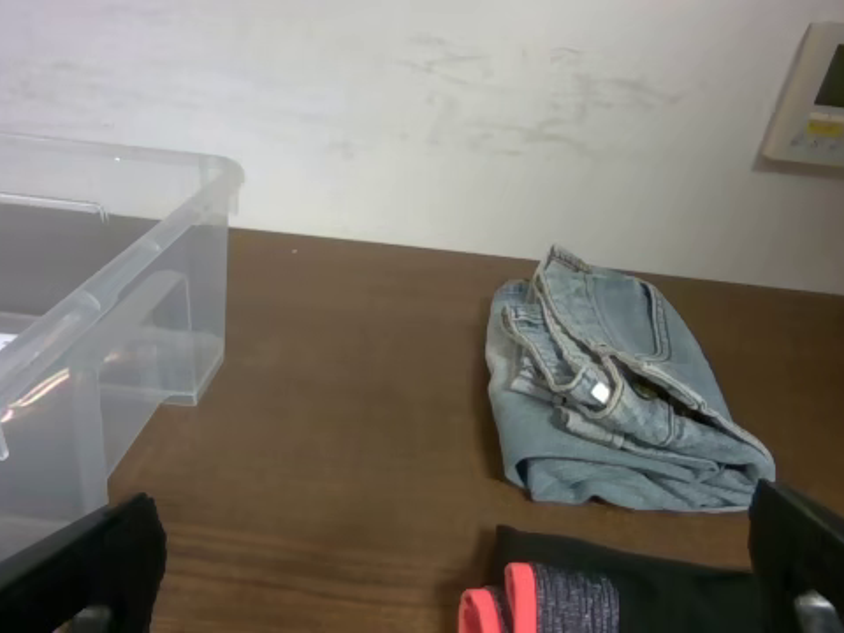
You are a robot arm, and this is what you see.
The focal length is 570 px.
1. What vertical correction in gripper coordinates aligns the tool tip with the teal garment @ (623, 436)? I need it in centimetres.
Move 14.4 centimetres down.
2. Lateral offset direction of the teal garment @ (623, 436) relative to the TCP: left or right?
Right!
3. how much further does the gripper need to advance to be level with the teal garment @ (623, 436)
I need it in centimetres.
Still 21.8 centimetres.
